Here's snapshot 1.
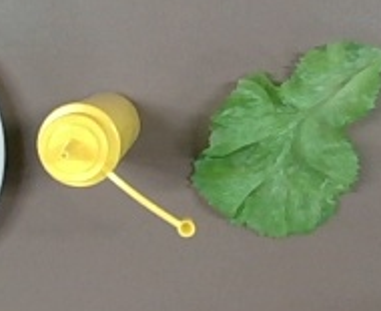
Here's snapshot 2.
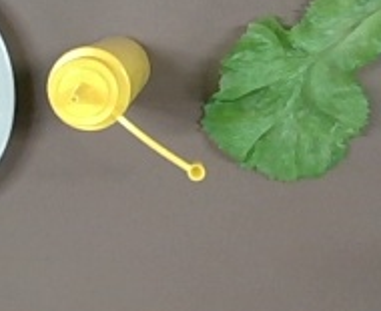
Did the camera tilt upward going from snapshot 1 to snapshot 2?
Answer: no
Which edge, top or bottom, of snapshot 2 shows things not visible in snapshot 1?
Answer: bottom
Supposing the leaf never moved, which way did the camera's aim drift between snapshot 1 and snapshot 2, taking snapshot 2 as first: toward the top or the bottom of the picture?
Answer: the top
